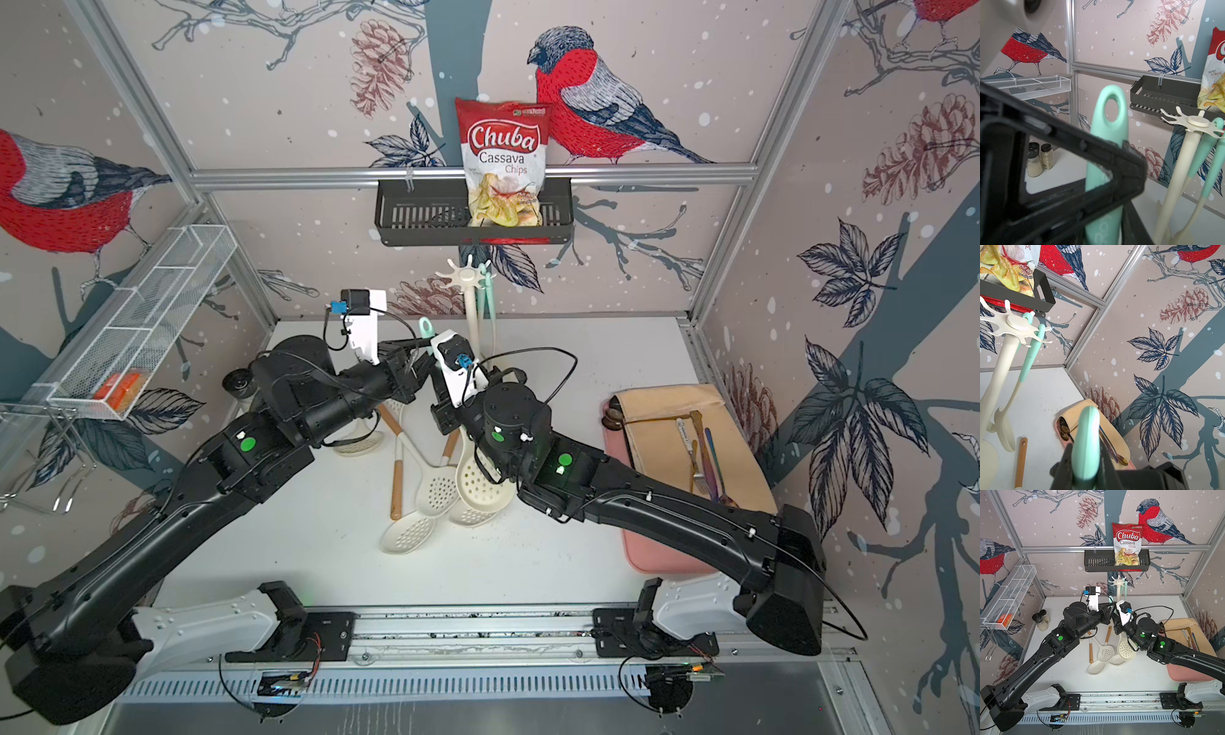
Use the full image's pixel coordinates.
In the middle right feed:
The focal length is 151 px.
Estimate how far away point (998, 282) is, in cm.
32.4
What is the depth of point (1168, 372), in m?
0.64
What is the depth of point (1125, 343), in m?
0.75
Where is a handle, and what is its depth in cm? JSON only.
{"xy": [1085, 436], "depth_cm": 6.9}
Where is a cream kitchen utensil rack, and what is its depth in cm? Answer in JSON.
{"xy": [1016, 323], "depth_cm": 18.7}
